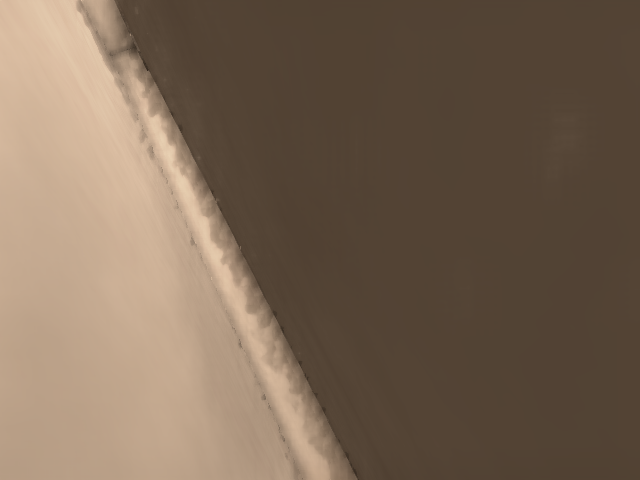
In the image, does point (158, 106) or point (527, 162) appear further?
point (158, 106)

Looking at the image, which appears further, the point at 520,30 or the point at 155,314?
the point at 155,314

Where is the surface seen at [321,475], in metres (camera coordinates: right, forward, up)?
(0.005, 1.356, -0.723)

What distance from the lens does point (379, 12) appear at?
114 mm

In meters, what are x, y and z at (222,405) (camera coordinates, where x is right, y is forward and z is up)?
(-0.127, 0.577, -0.216)

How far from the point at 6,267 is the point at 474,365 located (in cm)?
20.1

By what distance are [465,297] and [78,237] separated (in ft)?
0.931

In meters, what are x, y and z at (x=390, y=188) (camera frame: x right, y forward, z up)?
(0.025, 0.157, 0.018)

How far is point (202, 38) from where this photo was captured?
0.377 meters

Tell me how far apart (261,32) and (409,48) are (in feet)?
0.424

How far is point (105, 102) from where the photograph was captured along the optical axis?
96.3 cm

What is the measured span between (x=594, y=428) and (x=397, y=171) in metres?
0.089

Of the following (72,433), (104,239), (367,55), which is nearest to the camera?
(367,55)

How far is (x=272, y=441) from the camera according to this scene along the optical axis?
1002 mm

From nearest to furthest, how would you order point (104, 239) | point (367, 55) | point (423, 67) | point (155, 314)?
point (423, 67) → point (367, 55) → point (104, 239) → point (155, 314)

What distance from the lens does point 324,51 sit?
15.7 centimetres

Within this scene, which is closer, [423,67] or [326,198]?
[423,67]

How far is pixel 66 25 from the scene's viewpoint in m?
0.933

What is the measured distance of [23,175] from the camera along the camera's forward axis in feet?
0.887

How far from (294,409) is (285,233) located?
1161mm

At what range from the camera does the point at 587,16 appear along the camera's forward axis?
0.213ft

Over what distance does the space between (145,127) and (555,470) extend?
89.68 inches

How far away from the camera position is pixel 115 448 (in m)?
0.216
